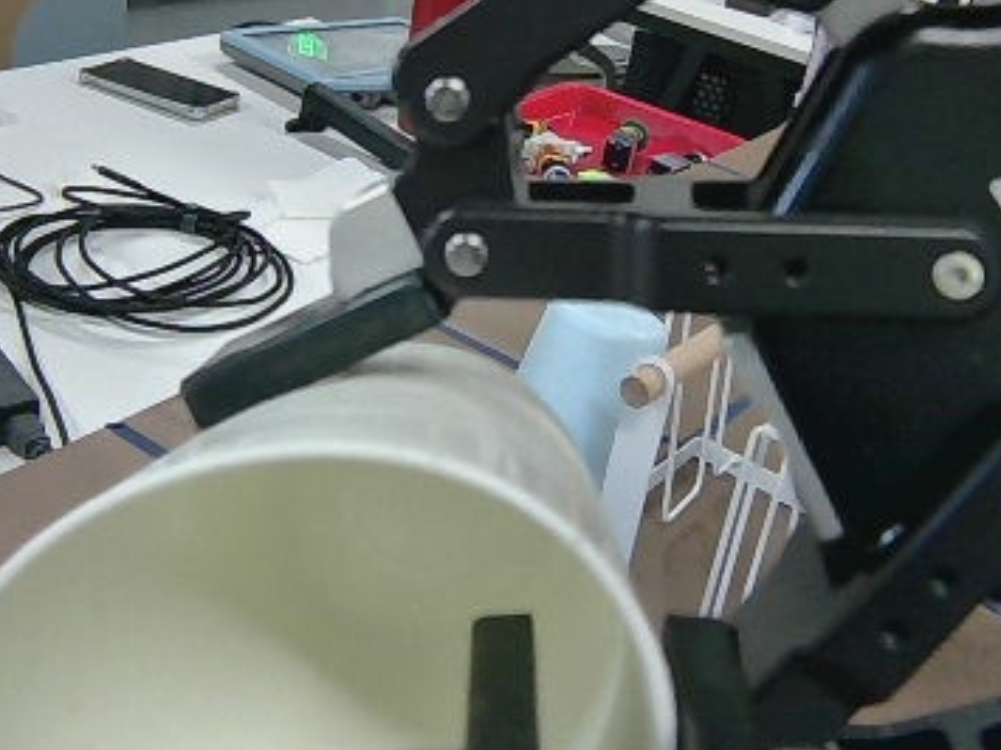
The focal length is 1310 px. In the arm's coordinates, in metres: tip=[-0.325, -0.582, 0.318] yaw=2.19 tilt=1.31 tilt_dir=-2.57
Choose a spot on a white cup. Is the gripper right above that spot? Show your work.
White cup: at (241, 630)
Spot straight below the gripper: (619, 703)
Error right in the image ~ -0.052 m
Error up in the image ~ 0.038 m
Image right, in the arm's axes = (cos(yaw), sin(yaw)) = (cos(2.19), sin(2.19)) = (-0.580, 0.814)
Image up, in the arm's axes = (-sin(yaw), cos(yaw)) = (-0.814, -0.580)
Move = error right * image right + error up * image up = -0.052 * (-0.580, 0.814) + 0.038 * (-0.814, -0.580) = (-0.001, -0.064) m
New position = tip + move = (-0.325, -0.582) + (-0.001, -0.064) = (-0.326, -0.646) m
Distance to move = sqrt((-0.001)**2 + (-0.064)**2) = 0.064 m
Lined up (within 0.02 m)? 0.064 >= 0.02, so no
